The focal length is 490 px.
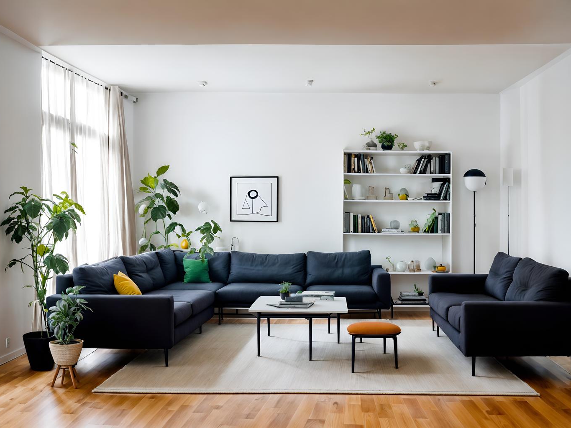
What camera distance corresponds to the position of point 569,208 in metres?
5.39

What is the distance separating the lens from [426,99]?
23.3ft

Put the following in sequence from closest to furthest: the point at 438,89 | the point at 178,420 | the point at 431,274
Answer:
1. the point at 178,420
2. the point at 431,274
3. the point at 438,89

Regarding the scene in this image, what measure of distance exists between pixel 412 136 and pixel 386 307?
258cm

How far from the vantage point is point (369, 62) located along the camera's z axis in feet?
18.2

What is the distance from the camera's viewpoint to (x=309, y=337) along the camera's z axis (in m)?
4.45

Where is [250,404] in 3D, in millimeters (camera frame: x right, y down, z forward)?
(-245, 1348, 3470)

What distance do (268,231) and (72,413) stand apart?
13.7 feet

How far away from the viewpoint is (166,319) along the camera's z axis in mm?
4241

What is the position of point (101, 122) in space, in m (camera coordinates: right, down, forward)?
(-2.38, -1.19, 6.32)

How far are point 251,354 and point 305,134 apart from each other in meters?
3.53

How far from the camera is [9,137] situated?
448 centimetres

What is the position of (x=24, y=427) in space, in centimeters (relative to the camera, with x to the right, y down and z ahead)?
(-165, 135, 307)

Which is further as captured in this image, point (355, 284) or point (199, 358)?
point (355, 284)

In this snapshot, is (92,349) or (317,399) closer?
(317,399)

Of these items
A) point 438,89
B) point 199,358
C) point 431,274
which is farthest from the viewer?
point 438,89

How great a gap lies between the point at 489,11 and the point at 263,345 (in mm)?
3609

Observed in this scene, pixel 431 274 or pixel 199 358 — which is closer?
pixel 199 358

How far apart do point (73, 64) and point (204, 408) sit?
13.6 feet

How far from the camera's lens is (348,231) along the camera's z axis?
691cm

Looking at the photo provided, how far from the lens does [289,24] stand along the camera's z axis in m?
4.08

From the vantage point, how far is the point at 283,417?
10.7ft

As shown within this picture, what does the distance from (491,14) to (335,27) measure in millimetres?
1226
